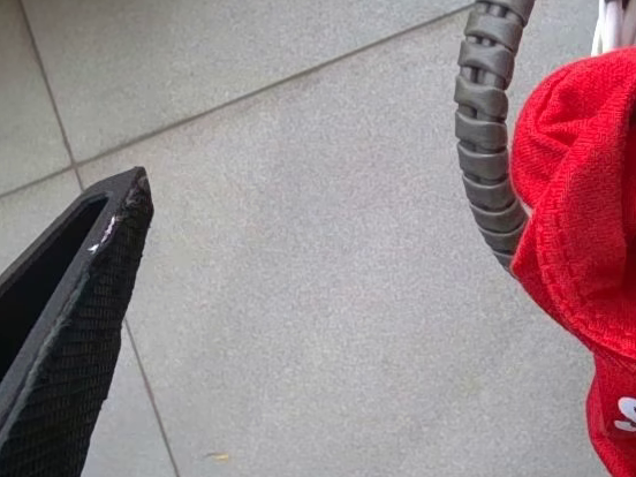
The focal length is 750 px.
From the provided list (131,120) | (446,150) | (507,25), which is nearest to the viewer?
(507,25)

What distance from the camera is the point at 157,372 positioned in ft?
2.483

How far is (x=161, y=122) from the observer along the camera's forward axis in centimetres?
69.9

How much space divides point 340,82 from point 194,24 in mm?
147

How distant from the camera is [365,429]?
0.666 meters

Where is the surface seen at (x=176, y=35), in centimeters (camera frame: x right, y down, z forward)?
(-12.4, -18.0, 67.3)

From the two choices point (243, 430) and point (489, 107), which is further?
point (243, 430)

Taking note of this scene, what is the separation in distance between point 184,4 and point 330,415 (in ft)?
1.259

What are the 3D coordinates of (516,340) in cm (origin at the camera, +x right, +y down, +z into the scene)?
(15.7, 8.0, 59.2)

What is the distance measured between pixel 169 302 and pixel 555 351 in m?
0.361

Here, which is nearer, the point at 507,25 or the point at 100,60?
the point at 507,25

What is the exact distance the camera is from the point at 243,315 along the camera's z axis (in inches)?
27.58

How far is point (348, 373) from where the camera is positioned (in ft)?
2.178

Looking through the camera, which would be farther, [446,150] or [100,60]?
[100,60]

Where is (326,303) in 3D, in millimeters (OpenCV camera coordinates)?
(8, 55, 660)

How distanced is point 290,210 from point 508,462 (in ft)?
0.911

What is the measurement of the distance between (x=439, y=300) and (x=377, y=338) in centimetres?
6.7

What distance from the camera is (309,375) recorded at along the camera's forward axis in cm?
68.1

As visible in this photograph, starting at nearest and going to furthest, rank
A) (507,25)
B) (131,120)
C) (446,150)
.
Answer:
(507,25) < (446,150) < (131,120)

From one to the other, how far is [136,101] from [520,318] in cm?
39.4

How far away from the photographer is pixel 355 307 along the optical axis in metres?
0.649

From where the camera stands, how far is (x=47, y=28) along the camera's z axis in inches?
28.63

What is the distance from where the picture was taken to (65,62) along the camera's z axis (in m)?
0.729
